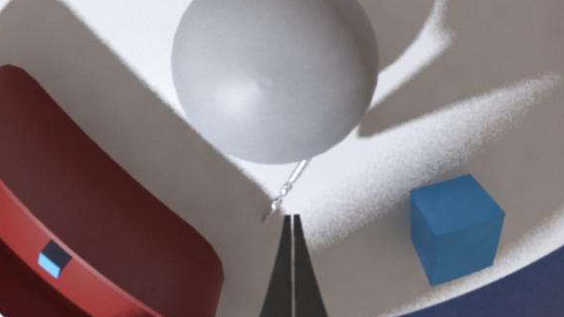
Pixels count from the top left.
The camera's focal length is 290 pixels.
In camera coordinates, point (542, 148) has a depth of 5.3 inches.
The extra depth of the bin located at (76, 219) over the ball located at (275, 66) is 1.9 inches.
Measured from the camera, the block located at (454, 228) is 4.6 inches away.
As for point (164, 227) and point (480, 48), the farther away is point (164, 227).
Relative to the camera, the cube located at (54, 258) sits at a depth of 6.7 inches.
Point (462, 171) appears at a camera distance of 5.7 inches.
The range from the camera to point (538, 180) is 5.7 inches.
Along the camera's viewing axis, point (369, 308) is 7.9 inches out.
